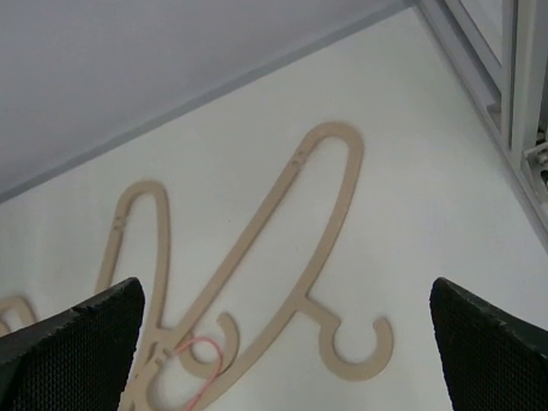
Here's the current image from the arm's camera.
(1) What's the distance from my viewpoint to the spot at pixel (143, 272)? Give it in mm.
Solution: 635 mm
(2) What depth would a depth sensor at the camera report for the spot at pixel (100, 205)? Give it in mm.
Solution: 720 mm
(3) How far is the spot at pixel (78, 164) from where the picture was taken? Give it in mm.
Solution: 780 mm
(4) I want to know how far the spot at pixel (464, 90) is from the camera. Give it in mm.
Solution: 551 mm
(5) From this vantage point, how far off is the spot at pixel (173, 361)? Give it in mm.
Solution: 560 mm
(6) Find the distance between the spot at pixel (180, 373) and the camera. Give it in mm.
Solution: 551 mm
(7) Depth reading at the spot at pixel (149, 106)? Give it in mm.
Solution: 742 mm
